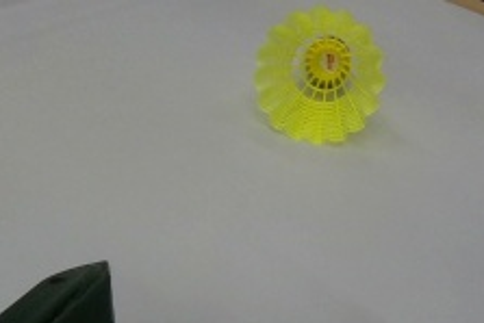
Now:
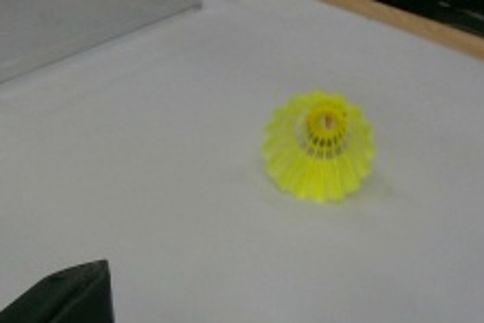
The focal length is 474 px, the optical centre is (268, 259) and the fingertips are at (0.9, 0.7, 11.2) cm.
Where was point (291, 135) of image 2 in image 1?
[288, 70]
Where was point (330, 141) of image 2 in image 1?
[332, 84]
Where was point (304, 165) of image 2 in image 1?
[302, 106]
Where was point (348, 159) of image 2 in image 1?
[351, 100]
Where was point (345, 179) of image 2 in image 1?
[348, 122]
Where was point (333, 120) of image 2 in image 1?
[335, 59]
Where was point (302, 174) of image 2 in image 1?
[299, 115]
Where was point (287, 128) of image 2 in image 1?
[283, 60]
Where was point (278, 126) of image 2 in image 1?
[274, 54]
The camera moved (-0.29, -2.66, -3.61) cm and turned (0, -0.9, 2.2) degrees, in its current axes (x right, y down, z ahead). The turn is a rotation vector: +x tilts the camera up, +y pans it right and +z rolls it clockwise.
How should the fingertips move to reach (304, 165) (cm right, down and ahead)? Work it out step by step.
Same point in image 1: (302, 106)
Lens distortion: small
With the camera's turn undone = (302, 106) rotated by (0, 0.9, -2.2) degrees = (304, 104)
Disparity in y = 104 − 165 = -61 px
Pixels from centre = 104 − 259 = -155 px
Depth = (focal length × move down − pixels from centre × move ahead) ÷ disparity = (474 × (-2.66) − (-155) × (-3.61)) ÷ (-61) = (-1260.84 − 559.55) ÷ (-61) = -1820.39 ÷ (-61) = 29.8 cm
Right of the camera = (x − centre x) × depth ÷ focal length = (304 − 268) × 29.8 ÷ 474 = 2.3 cm
Down from the camera = (y − centre y) × depth ÷ focal length = (165 − 259) × 29.8 ÷ 474 = -5.9 cm
From the fingertips = (right, down, depth) − fingertips = (2.3, -5.9, 29.8) − (0.9, 0.7, 11.2) = (1.4, -6.6, 18.6) cm
Between the fingers? no
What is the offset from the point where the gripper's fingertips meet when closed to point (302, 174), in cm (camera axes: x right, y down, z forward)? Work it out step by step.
Same point in image 1: (299, 115)
Lens distortion: small
With the camera's turn undone = (299, 115) rotated by (0, 0.9, -2.2) degrees = (301, 114)
Disparity in y = 114 − 174 = -60 px
Pixels from centre = 114 − 259 = -145 px
Depth = (focal length × move down − pixels from centre × move ahead) ÷ disparity = (474 × (-2.66) − (-145) × (-3.61)) ÷ (-60) = (-1260.84 − 523.45) ÷ (-60) = -1784.29 ÷ (-60) = 29.7 cm
Right of the camera = (x − centre x) × depth ÷ focal length = (302 − 268) × 29.7 ÷ 474 = 2.1 cm
Down from the camera = (y − centre y) × depth ÷ focal length = (174 − 259) × 29.7 ÷ 474 = -5.3 cm
From the fingertips = (right, down, depth) − fingertips = (2.1, -5.3, 29.7) − (0.9, 0.7, 11.2) = (1.2, -6.0, 18.5) cm
Between the fingers? no
